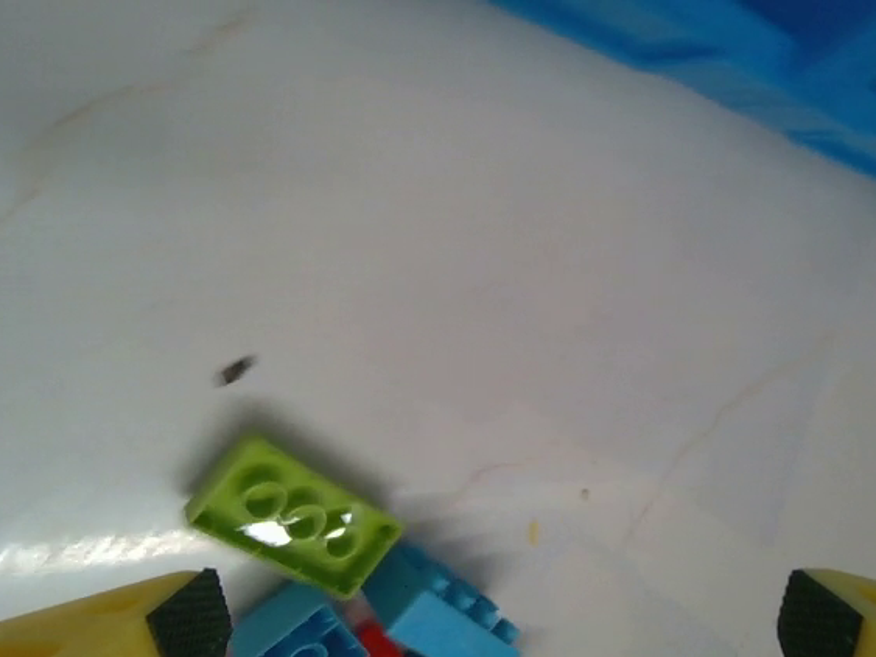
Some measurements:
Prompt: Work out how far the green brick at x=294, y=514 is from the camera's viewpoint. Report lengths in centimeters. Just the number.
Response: 19.1

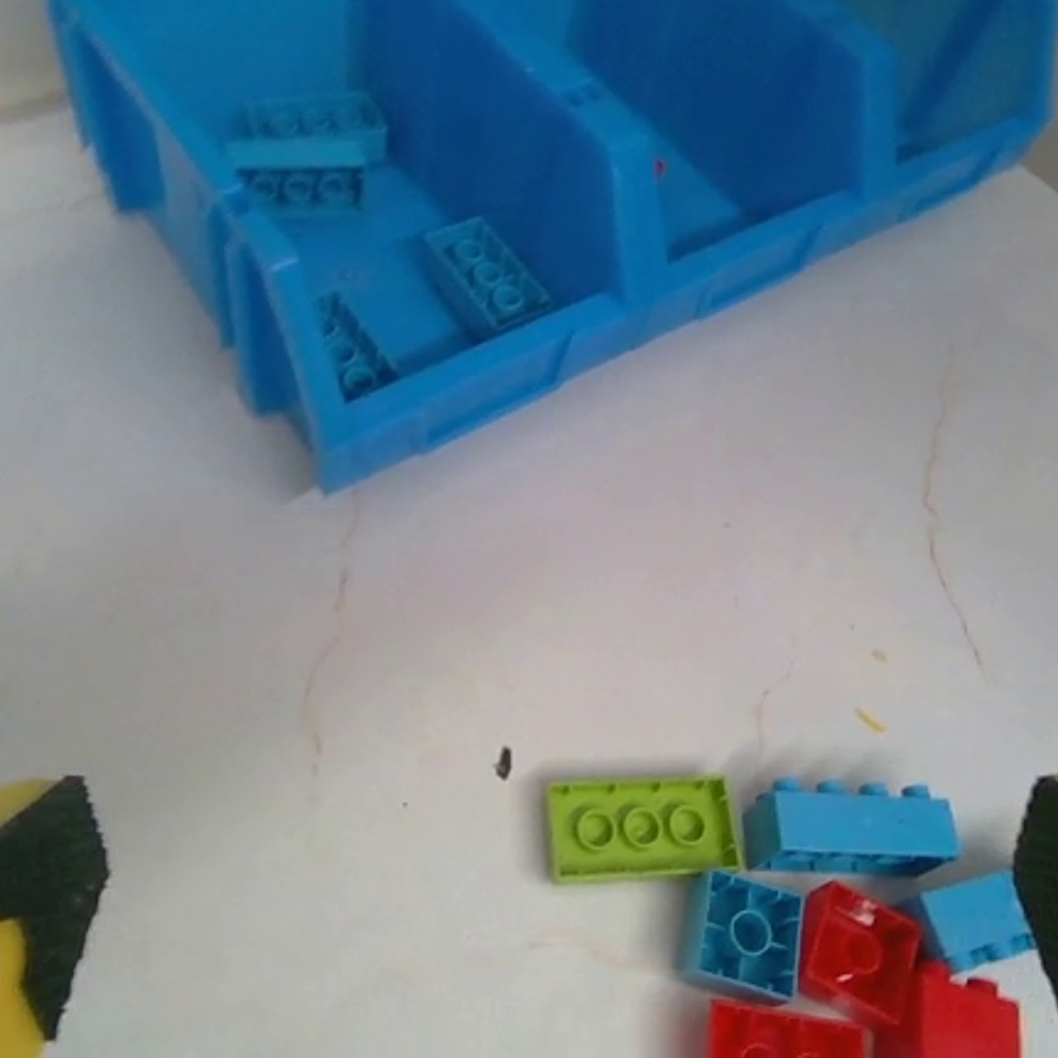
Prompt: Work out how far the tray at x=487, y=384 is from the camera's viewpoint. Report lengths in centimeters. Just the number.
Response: 37.2

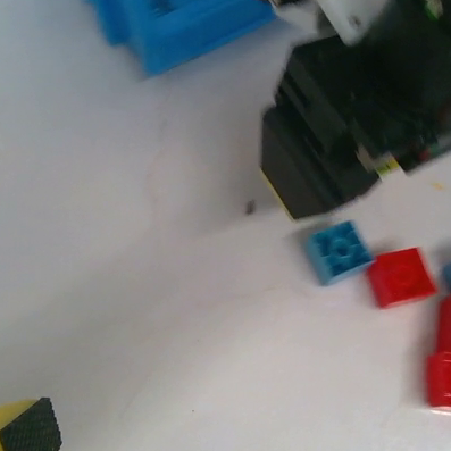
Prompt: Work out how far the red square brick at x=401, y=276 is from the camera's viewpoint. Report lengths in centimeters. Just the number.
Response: 28.1

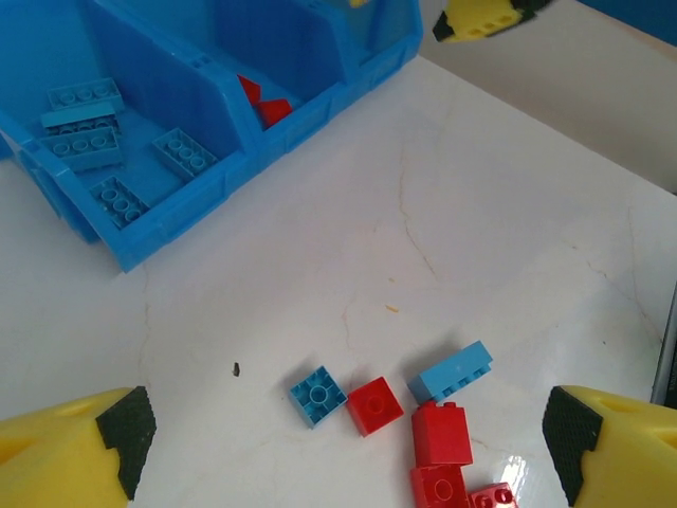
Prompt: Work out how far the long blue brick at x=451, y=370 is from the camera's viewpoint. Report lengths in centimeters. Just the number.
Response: 32.3

